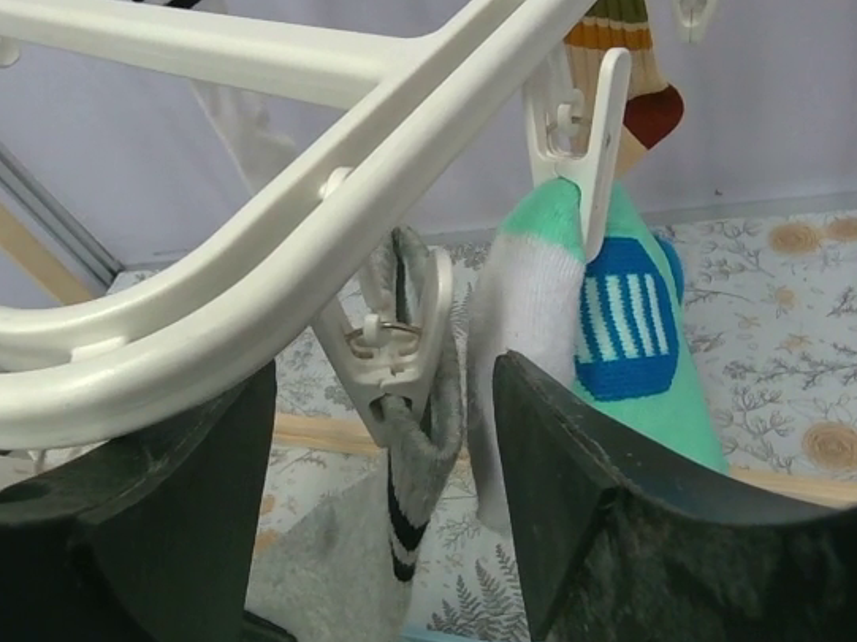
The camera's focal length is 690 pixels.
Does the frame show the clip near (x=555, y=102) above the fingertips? Yes.
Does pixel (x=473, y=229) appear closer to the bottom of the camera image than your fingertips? No.
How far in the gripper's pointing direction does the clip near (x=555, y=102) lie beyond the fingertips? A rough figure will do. Looks like 0.06 m.
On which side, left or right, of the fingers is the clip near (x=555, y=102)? For the clip near (x=555, y=102), it's right.
